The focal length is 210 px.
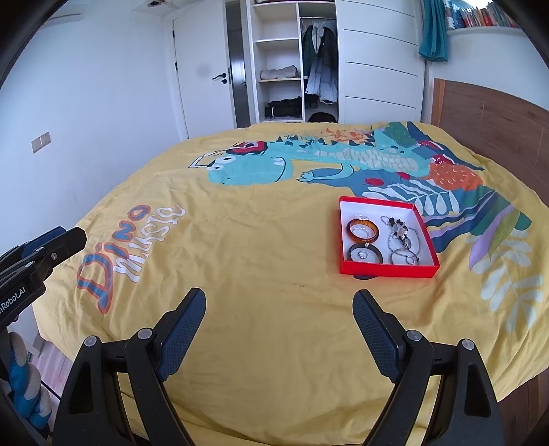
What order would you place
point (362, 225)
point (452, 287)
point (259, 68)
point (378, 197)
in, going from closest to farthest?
point (452, 287)
point (362, 225)
point (378, 197)
point (259, 68)

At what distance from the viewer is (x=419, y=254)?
38.3 cm

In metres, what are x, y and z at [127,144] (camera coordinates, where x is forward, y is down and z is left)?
(1.441, -0.816, 1.391)

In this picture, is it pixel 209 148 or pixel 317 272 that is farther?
pixel 209 148

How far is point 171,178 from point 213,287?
58.7cm

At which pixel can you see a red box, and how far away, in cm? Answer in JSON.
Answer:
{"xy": [388, 269], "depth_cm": 34.3}

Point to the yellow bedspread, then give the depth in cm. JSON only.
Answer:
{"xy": [261, 247], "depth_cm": 44.2}

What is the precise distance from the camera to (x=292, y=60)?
1.547 metres

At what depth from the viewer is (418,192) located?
0.552 meters

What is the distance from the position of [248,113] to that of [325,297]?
7.011 feet

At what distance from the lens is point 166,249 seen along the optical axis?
17.37 inches

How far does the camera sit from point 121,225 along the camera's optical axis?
0.530m

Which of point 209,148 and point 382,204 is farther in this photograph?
point 209,148

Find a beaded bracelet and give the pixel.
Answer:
(400, 233)

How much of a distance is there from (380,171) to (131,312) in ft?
2.665

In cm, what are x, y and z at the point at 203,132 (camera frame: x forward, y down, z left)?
(208.5, -114.5, 85.5)

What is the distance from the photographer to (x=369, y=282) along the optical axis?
35.1 centimetres

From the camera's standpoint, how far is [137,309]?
0.314m

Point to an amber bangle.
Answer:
[363,229]

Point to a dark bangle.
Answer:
(365, 255)

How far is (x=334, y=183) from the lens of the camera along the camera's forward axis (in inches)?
24.10

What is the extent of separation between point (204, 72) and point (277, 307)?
2257 mm
